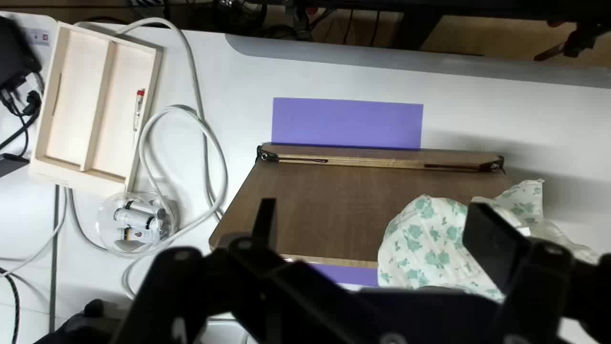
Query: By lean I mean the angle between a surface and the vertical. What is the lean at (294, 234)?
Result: 21 degrees
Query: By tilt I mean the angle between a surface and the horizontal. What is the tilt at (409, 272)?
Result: 20 degrees
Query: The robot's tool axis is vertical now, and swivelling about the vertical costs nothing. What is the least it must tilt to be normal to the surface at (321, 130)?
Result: 1 degree
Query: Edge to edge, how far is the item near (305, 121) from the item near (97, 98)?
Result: 8 inches
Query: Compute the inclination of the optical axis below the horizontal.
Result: 81 degrees
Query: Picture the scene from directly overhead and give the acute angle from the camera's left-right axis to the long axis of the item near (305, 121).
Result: 2 degrees
